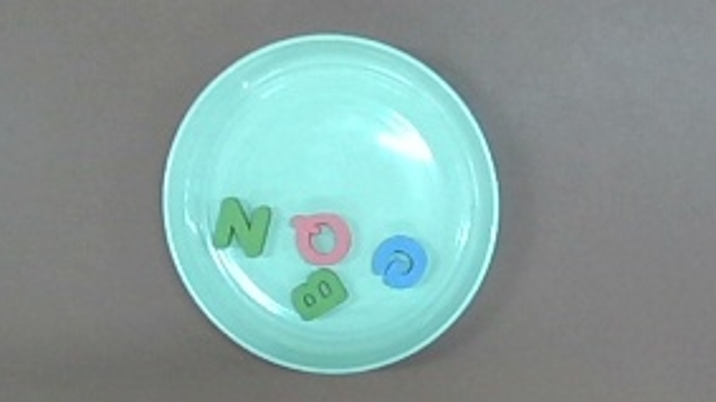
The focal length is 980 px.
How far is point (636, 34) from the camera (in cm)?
58.1
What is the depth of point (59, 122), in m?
0.598
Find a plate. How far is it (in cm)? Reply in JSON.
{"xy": [327, 185], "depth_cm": 59.7}
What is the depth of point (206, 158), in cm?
58.7
